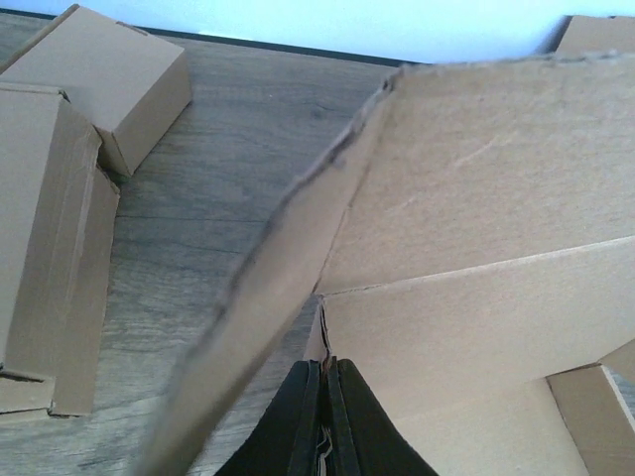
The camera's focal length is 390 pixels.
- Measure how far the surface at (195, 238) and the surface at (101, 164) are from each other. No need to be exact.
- approximately 10 cm
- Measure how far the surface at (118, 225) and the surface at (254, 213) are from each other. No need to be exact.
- approximately 12 cm
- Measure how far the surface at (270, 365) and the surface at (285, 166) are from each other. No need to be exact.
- approximately 19 cm
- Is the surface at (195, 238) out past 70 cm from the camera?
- nope
